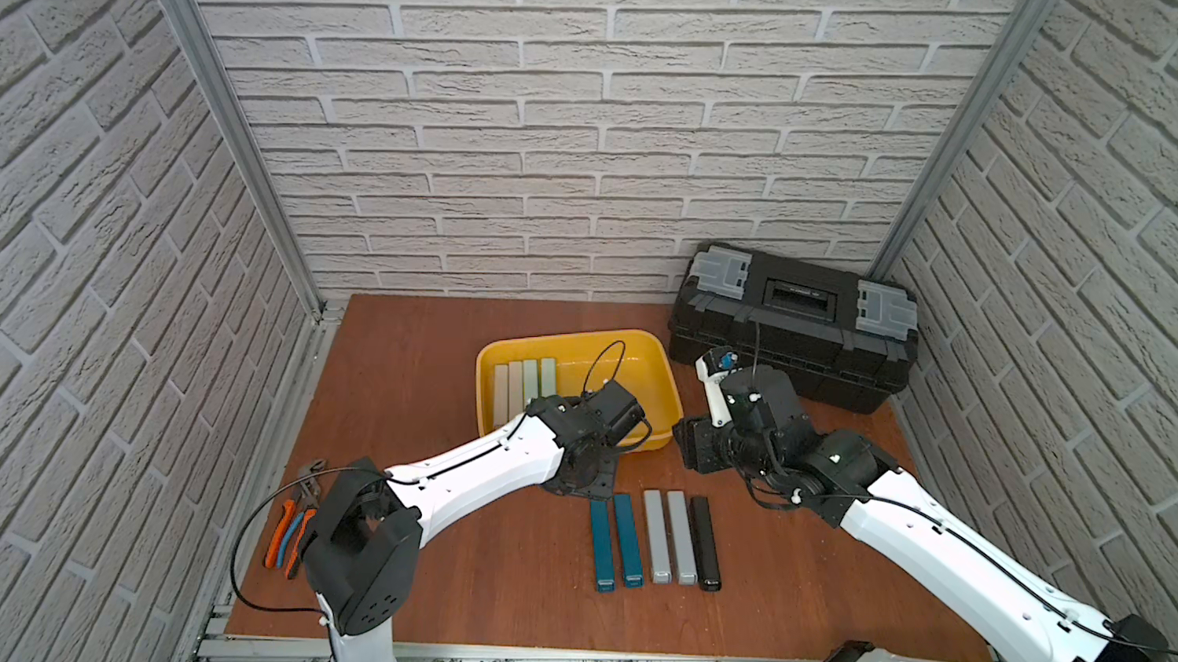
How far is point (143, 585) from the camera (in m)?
0.76
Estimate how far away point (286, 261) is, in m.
1.13
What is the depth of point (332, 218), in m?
1.11
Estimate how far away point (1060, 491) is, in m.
0.76
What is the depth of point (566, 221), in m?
1.11
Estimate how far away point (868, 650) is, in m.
0.67
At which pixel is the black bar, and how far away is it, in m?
(709, 574), 0.858 m
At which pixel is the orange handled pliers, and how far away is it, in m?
(289, 507), 0.921 m
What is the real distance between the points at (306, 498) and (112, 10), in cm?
70.7
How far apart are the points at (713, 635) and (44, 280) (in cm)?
93.1
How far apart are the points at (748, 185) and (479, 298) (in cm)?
58.9
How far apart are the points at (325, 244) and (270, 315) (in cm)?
17.8
